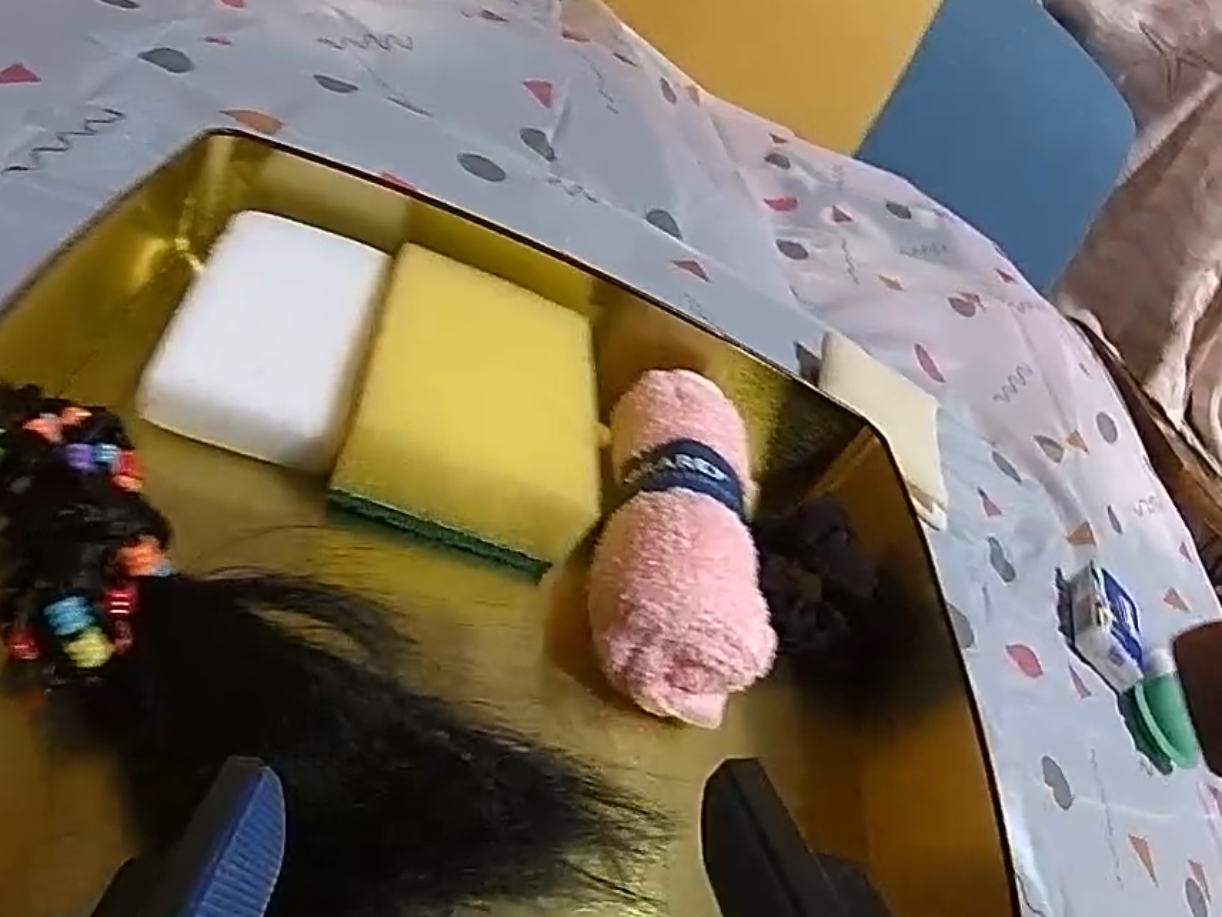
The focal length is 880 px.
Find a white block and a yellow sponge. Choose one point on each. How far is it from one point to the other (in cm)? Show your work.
White block: at (260, 357), depth ~ 23.5 cm
Yellow sponge: at (474, 427), depth ~ 23.6 cm
Offset across the image ~ 6.3 cm
Depth offset = 23.6 - 23.5 = 0.1 cm
Distance = sqrt(offset across the image**2 + depth offset**2) = sqrt(6.3**2 + 0.1**2) = 6.3 cm
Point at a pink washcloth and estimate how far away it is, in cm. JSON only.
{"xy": [680, 627], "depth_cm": 22.0}
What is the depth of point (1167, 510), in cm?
65.4
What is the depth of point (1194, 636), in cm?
20.3
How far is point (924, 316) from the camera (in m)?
0.679
